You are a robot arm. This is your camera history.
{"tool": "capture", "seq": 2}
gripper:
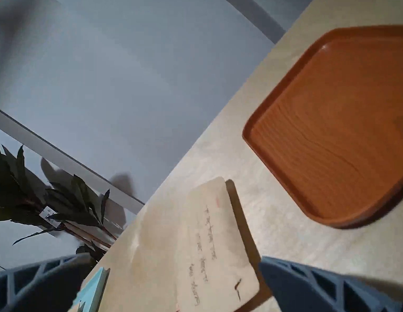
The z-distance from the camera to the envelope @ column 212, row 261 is 0.208 m.
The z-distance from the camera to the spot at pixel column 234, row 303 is 0.170 m.
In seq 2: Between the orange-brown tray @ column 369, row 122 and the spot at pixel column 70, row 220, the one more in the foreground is the orange-brown tray @ column 369, row 122.
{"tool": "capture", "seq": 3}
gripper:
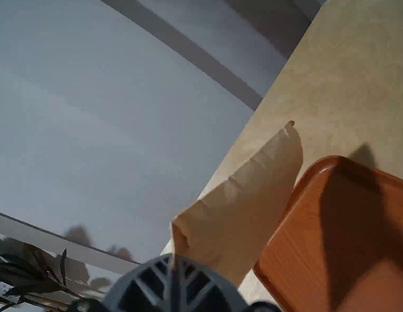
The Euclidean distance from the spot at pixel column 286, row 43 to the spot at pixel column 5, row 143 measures 1.849 m.
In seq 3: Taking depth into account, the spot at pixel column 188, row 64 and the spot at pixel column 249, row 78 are 0.533 m apart.
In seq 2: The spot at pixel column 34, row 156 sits 1.415 m from the camera.
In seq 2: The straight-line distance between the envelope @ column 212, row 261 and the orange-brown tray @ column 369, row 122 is 0.162 m.
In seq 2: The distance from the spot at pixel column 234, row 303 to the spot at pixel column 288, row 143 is 0.163 m.
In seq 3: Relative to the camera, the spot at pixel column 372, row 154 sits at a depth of 0.272 m.
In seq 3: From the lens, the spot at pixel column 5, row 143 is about 1.256 m away.
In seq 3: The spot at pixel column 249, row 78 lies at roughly 1.715 m from the camera.
